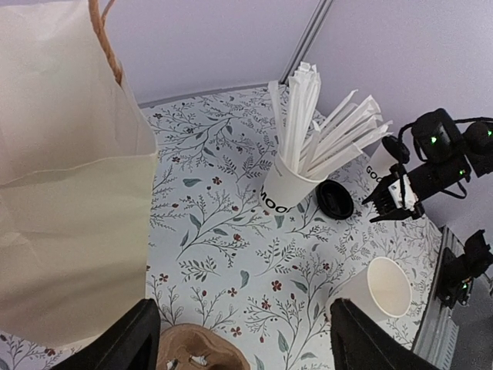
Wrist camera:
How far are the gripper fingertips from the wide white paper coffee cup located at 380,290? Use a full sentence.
The distance from the fingertips to the wide white paper coffee cup located at 380,290 is 0.321 m.
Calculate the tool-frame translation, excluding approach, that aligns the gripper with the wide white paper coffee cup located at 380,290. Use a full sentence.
The alignment correction needed for the wide white paper coffee cup located at 380,290 in the tool frame is 0.197 m right and 0.195 m down.
